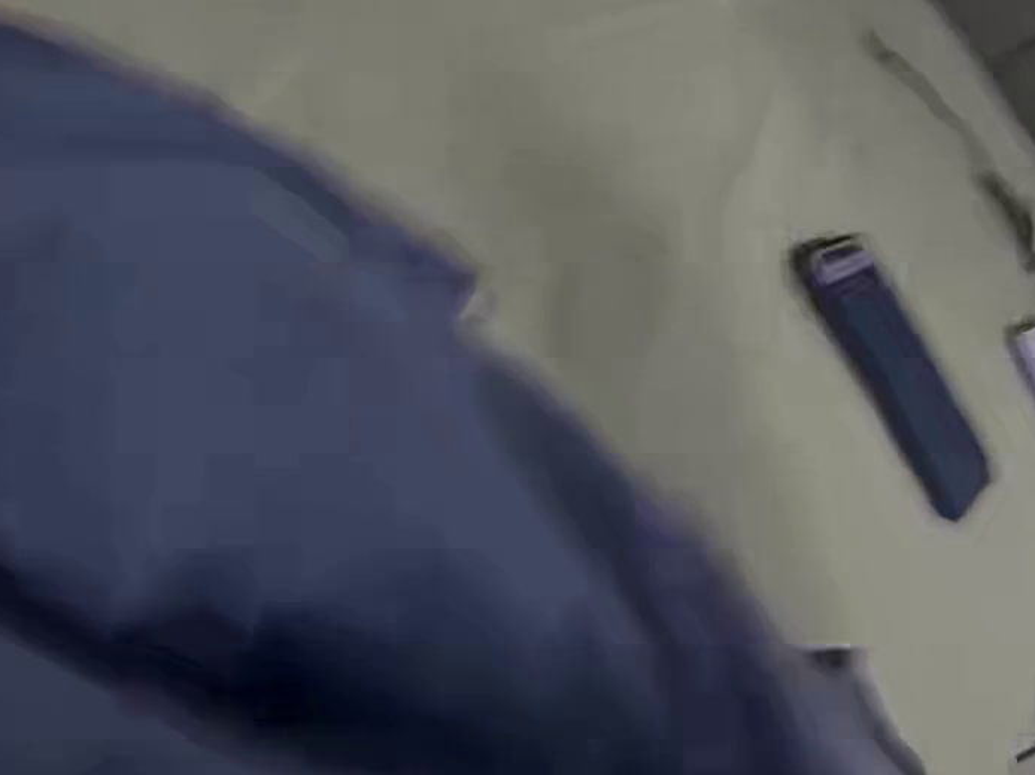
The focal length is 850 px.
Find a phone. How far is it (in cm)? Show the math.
Location: (838, 274)
Opposite edges: (818, 239), (973, 500)
Apparent span = √((973 - 818)² + (500 - 239)²) = 304 px
Physical span ≈ 13.9 cm
Depth = focal length × physical span / apparent span = 850 × 13.9 / 304 = 38.9 cm
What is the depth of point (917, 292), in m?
0.417
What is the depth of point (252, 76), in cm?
21.8
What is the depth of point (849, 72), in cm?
47.5
